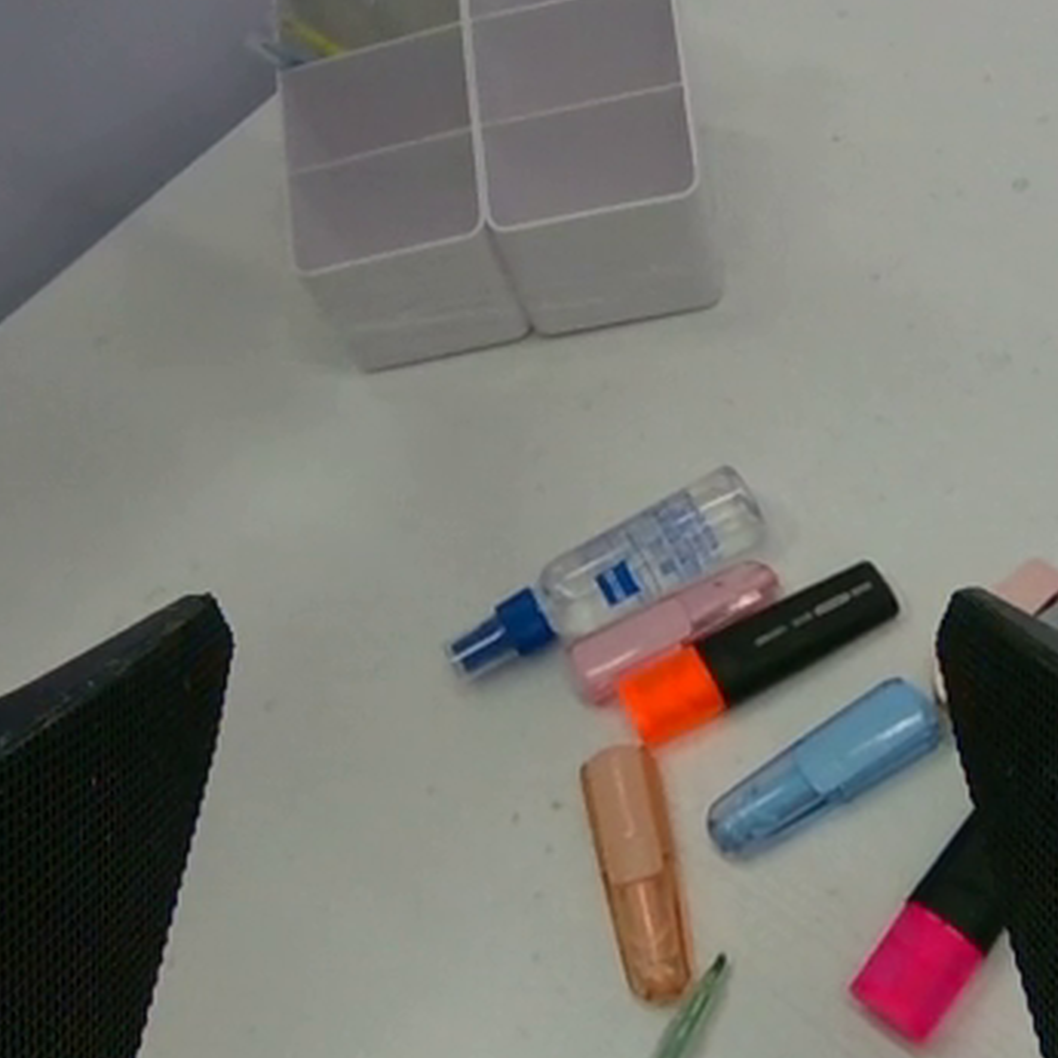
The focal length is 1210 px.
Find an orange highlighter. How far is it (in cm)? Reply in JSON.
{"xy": [755, 654], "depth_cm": 42.8}
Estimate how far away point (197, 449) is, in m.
0.597
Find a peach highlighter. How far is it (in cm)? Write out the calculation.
Position in the image: (633, 872)
Endpoints: (615, 747), (666, 1003)
Size in the image = sqrt((666 - 615)^2 + (1003 - 747)^2) = 261 px
Physical size: about 8.3 cm
Depth = focal length * physical size / size in the image = 1210 * 8.3 / 261 = 38.5 cm
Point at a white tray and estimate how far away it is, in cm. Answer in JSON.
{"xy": [513, 161], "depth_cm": 53.9}
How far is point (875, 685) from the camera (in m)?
0.426
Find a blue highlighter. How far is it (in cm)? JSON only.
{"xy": [823, 762], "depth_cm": 39.9}
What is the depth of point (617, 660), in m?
0.444
